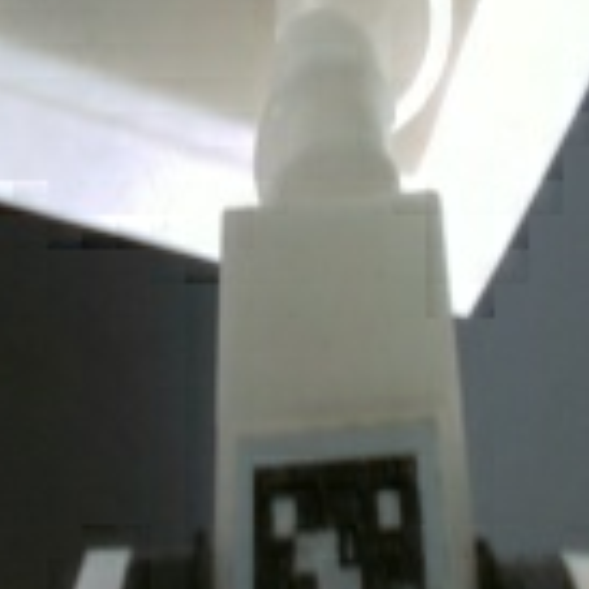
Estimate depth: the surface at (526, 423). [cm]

24.6 centimeters.

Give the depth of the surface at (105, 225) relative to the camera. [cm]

14.7 centimeters.

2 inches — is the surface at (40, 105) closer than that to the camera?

No.

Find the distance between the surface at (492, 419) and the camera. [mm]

245 millimeters.

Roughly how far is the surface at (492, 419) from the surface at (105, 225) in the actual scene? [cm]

15.3 centimeters.

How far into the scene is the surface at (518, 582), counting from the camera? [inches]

3.0 inches.

